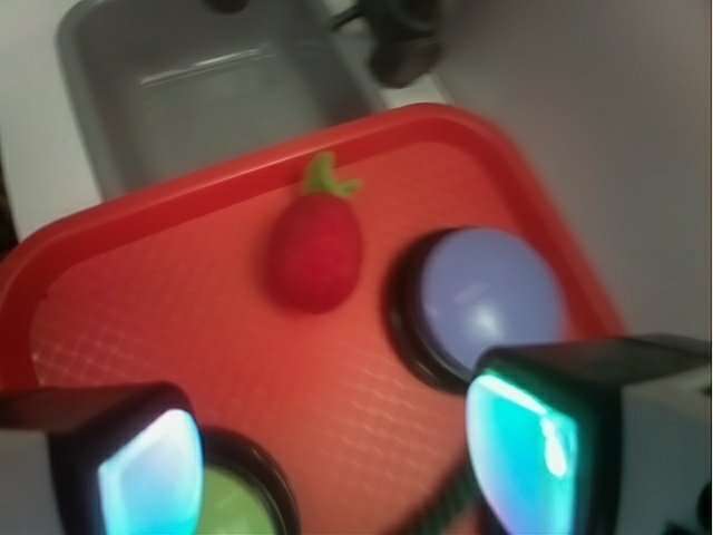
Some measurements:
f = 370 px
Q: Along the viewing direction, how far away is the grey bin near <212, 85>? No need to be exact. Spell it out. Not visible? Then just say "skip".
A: Ten inches.
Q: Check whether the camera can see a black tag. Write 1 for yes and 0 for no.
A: 0
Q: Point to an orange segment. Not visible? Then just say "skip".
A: skip
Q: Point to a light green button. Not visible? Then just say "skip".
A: <241, 507>
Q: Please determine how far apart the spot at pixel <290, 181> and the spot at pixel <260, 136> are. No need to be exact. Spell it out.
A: Three inches.
